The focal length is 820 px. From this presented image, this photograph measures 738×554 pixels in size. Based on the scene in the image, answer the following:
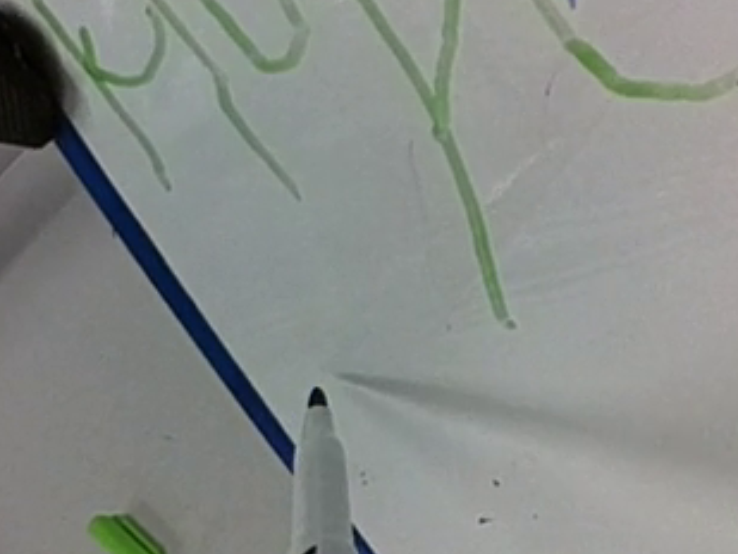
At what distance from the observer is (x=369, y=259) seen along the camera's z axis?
12.1 cm

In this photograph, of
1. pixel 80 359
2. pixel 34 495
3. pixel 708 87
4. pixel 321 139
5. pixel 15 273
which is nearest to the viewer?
pixel 708 87

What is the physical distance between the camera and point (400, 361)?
134mm

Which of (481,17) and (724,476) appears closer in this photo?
(481,17)

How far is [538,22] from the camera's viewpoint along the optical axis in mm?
86

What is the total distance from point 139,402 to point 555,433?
0.853ft

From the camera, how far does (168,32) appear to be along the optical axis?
105 mm

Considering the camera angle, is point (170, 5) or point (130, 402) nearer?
point (170, 5)

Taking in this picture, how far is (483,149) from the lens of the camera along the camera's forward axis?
3.93 inches

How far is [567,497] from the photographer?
0.143m

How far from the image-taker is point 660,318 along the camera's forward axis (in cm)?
10.7

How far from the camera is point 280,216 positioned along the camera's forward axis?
121 millimetres

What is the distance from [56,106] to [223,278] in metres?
0.040

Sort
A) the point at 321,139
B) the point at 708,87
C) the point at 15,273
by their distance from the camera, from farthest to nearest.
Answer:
the point at 15,273, the point at 321,139, the point at 708,87

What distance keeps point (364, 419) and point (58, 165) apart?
451 millimetres

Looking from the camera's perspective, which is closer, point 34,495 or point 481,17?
point 481,17

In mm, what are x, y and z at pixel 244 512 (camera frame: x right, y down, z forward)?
(-45, 86, 290)

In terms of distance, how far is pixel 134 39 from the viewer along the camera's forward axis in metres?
0.108

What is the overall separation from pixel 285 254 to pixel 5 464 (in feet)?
1.052

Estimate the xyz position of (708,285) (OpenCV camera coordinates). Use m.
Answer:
(0.044, 0.001, 0.100)

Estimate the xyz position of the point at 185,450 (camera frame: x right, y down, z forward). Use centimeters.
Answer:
(-7.4, 7.0, 32.2)

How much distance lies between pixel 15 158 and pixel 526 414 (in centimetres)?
55.3

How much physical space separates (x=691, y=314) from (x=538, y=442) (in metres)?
0.041
